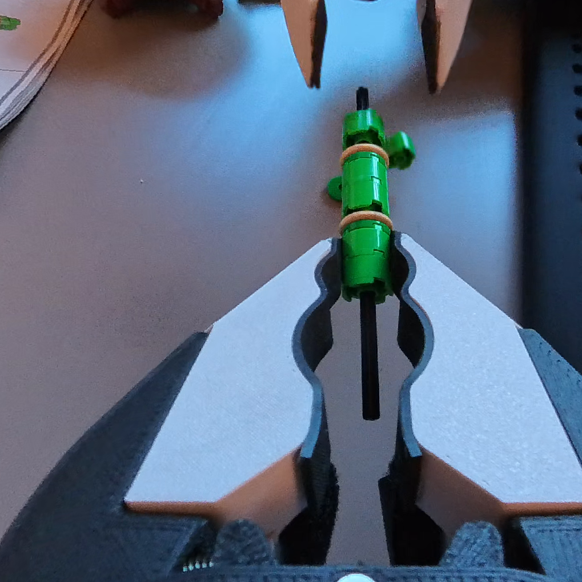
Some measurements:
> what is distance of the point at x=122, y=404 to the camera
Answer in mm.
86 mm from the camera.
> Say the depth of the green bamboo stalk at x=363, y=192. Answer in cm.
Roughly 14.5 cm.
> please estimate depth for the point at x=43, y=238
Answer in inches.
9.0 in or so.
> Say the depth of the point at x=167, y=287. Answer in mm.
It's roughly 212 mm from the lens.
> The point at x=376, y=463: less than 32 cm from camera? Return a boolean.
True
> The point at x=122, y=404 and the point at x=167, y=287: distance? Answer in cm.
roughly 13.0 cm
